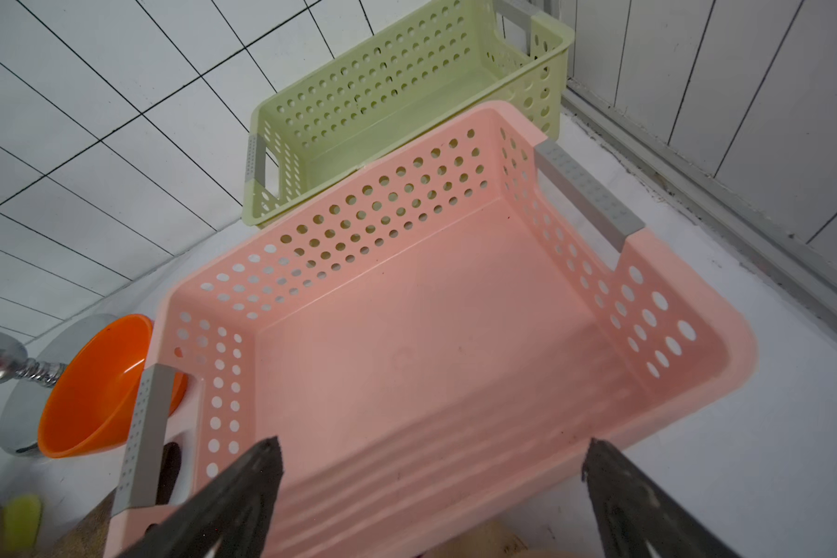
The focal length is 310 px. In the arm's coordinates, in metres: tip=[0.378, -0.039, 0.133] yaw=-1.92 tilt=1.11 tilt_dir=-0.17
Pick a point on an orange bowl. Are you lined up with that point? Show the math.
Orange bowl: at (88, 411)
Going straight down, the gripper lands at: (497, 484)
Error right in the picture ≈ -0.356 m
Error up in the picture ≈ 0.054 m
Picture right, in the arm's axes = (cos(yaw), sin(yaw)) = (cos(-1.92), sin(-1.92)) = (-0.342, -0.940)
Picture up, in the arm's axes = (-sin(yaw), cos(yaw)) = (0.940, -0.342)
Move = error right * picture right + error up * picture up = -0.356 * (-0.342, -0.940) + 0.054 * (0.940, -0.342) = (0.173, 0.316) m
New position = tip + move = (0.378, -0.039) + (0.173, 0.316) = (0.551, 0.277) m
Length of the move = sqrt(0.173^2 + 0.316^2) = 0.360 m
Lined up (within 0.02 m)? 0.360 >= 0.02, so no
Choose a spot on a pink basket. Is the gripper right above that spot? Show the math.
Pink basket: at (416, 332)
Going straight down, the gripper lands at: (497, 484)
Error right in the picture ≈ -0.052 m
Error up in the picture ≈ 0.096 m
Picture right, in the arm's axes = (cos(yaw), sin(yaw)) = (cos(-1.92), sin(-1.92)) = (-0.342, -0.940)
Picture up, in the arm's axes = (-sin(yaw), cos(yaw)) = (0.940, -0.342)
Move = error right * picture right + error up * picture up = -0.052 * (-0.342, -0.940) + 0.096 * (0.940, -0.342) = (0.108, 0.016) m
New position = tip + move = (0.378, -0.039) + (0.108, 0.016) = (0.486, -0.023) m
Length of the move = sqrt(0.108^2 + 0.016^2) = 0.109 m
Lined up (within 0.02 m)? 0.109 >= 0.02, so no
